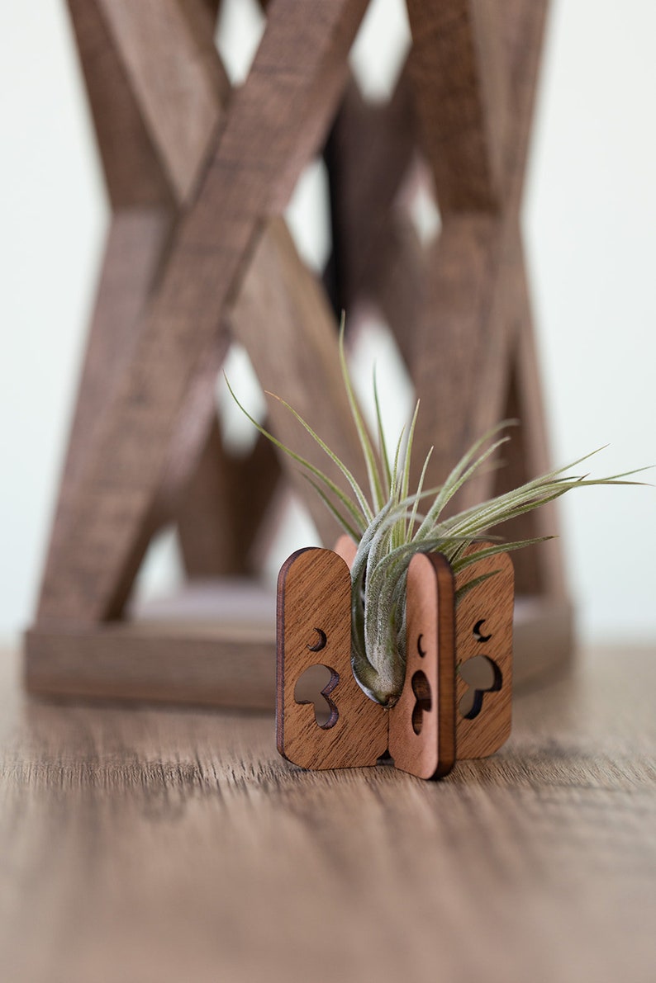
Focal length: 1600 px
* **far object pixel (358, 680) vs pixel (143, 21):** pixel (143, 21)
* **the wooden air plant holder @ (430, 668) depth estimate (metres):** 0.347
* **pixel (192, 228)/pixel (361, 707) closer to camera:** pixel (361, 707)
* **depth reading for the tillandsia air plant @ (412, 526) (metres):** 0.387
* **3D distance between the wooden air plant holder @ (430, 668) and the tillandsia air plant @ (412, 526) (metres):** 0.050
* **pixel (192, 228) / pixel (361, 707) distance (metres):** 0.169
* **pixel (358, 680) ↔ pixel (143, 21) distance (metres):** 0.219
